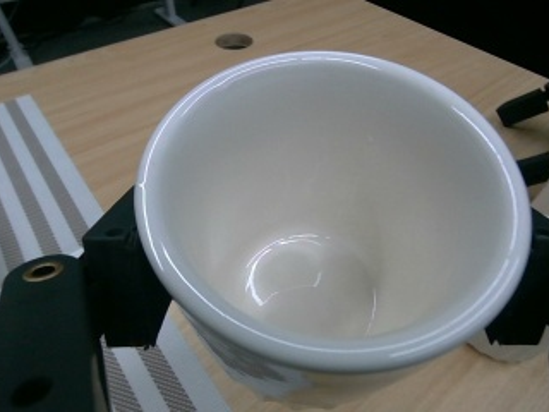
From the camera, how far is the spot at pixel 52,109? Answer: Roughly 38.9cm.
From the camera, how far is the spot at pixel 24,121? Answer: Roughly 37.4cm.
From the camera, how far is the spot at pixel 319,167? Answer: Roughly 11.9cm.
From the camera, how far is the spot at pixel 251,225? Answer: Roughly 12.7cm.
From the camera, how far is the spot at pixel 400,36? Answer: Roughly 50.3cm.
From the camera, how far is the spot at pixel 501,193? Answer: Roughly 7.7cm.
